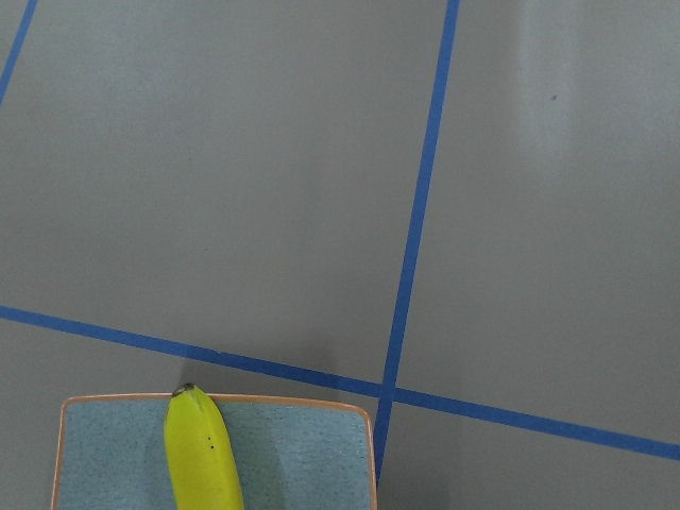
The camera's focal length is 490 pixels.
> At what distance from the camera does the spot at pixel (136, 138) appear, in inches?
17.1 in.
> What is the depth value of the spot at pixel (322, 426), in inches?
12.1 in.
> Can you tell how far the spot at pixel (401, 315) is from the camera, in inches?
14.7 in.
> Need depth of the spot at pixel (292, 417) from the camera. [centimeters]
31.1 cm.
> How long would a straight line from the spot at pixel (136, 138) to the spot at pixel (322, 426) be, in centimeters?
29.8 cm.
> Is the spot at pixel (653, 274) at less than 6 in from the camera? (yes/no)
No.
